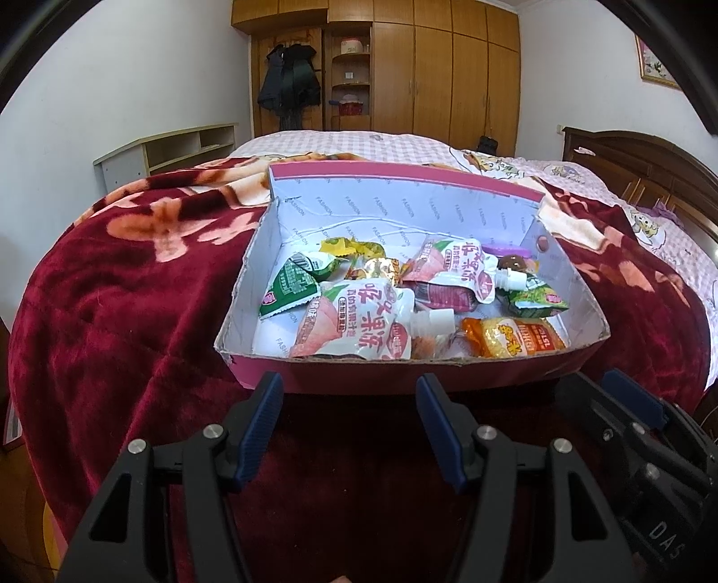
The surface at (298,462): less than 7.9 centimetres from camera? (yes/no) No.
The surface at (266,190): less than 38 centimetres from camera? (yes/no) No.
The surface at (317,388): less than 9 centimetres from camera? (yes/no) No.
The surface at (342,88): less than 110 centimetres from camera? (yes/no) No.
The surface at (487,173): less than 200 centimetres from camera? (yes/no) Yes.
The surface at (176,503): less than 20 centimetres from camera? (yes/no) Yes.
